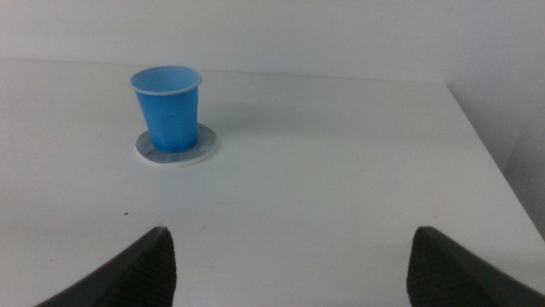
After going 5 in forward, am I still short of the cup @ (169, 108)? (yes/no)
yes
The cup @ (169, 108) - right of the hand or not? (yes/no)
no
